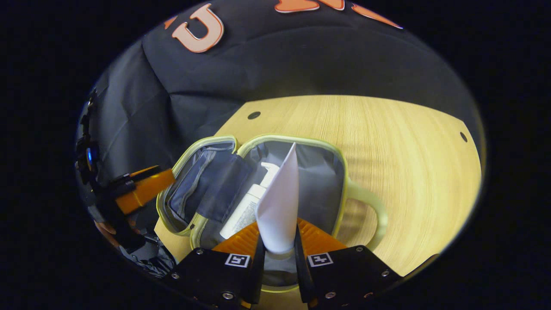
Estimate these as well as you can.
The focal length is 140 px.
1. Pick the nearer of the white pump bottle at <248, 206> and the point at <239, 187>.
the white pump bottle at <248, 206>
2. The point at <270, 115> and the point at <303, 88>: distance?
roughly 15.8 centimeters
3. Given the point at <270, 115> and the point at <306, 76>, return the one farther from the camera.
the point at <270, 115>
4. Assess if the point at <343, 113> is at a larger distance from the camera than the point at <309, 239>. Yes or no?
yes
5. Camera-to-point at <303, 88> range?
roughly 41.0 centimeters
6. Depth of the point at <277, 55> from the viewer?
roughly 30.1 centimeters
